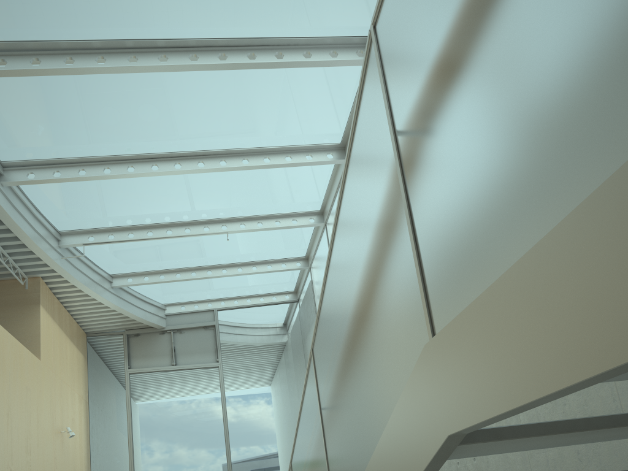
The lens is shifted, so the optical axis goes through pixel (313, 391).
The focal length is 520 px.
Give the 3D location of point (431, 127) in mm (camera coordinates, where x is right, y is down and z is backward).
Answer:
(279, -627, -1239)

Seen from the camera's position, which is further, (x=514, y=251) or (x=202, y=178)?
(x=202, y=178)

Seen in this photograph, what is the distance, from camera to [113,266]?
31.3 feet

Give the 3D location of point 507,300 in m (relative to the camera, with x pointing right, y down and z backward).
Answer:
(0.35, -0.17, -0.96)

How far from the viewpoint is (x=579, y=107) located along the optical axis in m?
0.76

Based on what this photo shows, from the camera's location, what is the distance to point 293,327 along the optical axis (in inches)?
477

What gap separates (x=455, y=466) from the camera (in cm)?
477

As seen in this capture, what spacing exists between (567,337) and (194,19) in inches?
226

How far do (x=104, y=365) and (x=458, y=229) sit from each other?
11.1 m

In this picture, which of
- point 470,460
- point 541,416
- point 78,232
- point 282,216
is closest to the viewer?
point 541,416

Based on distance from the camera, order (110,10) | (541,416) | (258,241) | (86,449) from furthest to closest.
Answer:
1. (86,449)
2. (258,241)
3. (110,10)
4. (541,416)

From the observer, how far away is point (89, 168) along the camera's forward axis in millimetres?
6701

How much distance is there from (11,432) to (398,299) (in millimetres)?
6650

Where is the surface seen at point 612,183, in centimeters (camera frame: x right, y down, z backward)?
(40, -28, -69)

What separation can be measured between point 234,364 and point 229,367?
0.47 ft

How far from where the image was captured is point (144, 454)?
1086 centimetres

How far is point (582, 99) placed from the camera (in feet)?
2.48

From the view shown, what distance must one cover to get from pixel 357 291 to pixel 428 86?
812mm

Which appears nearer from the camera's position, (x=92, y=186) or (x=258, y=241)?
(x=92, y=186)

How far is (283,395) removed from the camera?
11.7 metres

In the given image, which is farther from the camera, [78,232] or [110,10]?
[78,232]

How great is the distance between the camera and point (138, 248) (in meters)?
9.07

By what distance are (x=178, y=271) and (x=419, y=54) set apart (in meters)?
9.48
